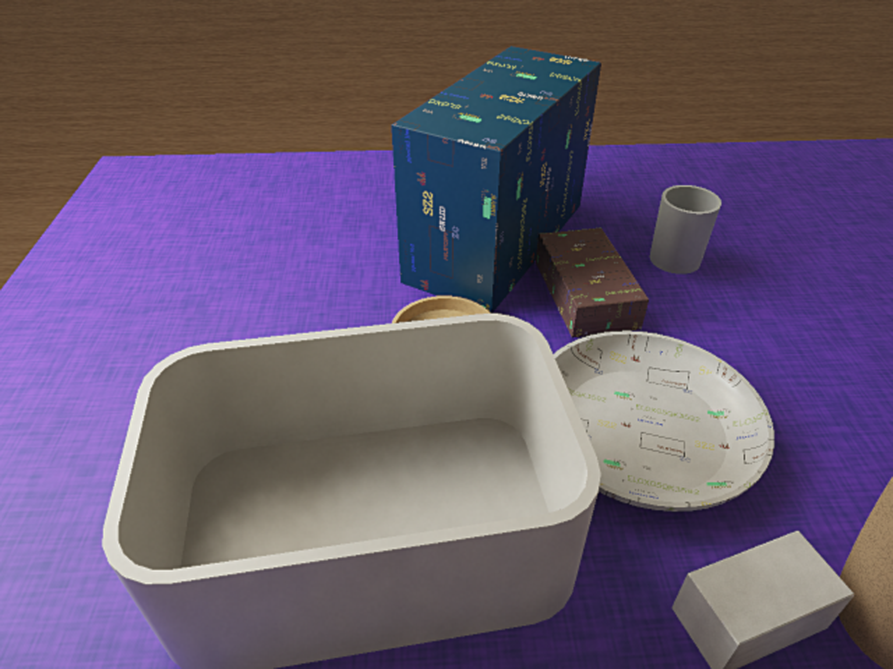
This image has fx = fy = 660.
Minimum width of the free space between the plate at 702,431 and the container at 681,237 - 0.133 metres
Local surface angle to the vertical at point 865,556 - 5 degrees
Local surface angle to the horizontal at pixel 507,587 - 90 degrees
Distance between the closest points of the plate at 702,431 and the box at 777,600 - 0.042 metres
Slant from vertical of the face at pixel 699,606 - 0 degrees
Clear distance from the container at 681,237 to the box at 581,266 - 0.053 metres
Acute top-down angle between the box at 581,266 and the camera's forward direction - 10 degrees
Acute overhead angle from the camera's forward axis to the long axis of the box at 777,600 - 69 degrees
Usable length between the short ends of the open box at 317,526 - 0.245 metres
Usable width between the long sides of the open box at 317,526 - 0.156 metres
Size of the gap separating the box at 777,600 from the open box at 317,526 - 0.060 metres
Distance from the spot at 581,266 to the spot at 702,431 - 0.191 metres
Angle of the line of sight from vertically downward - 49 degrees
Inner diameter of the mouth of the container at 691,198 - 0.050 metres
